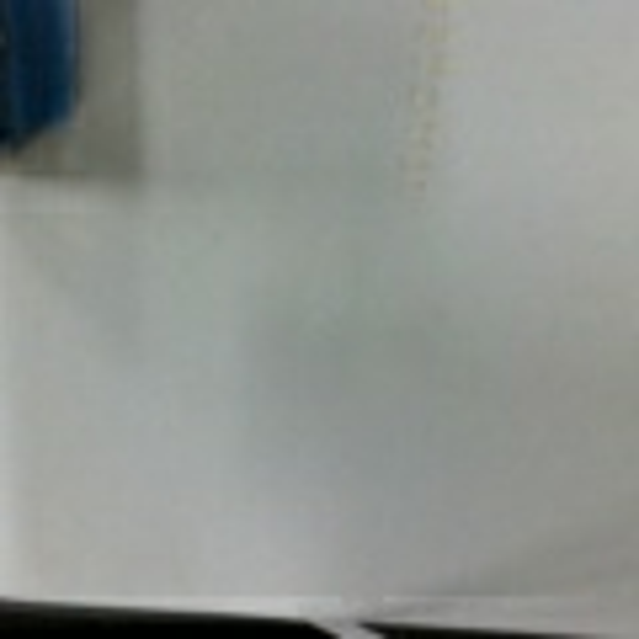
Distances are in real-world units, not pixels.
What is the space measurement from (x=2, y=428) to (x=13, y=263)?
0.123 ft

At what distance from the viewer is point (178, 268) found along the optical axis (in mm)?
173

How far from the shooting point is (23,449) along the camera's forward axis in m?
0.18

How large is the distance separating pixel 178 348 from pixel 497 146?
0.08m

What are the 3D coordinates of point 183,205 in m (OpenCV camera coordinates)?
(-0.034, -0.029, 0.170)

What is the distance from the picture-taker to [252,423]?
0.594ft

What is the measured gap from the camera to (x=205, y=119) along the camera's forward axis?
0.545 feet

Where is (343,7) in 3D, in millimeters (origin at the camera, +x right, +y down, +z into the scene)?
(0, -68, 164)

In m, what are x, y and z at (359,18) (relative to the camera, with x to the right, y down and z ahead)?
(0.003, -0.066, 0.164)

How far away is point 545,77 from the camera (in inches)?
6.63

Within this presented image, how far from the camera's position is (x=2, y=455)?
0.18 metres

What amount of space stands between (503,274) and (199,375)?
2.76 inches

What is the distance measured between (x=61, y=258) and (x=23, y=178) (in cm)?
1.8

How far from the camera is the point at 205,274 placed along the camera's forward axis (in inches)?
6.83

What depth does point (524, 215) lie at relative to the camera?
0.17 m

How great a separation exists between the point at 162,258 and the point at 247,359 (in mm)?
28

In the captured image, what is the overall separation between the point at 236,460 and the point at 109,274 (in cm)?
5.0

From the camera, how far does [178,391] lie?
0.588 ft
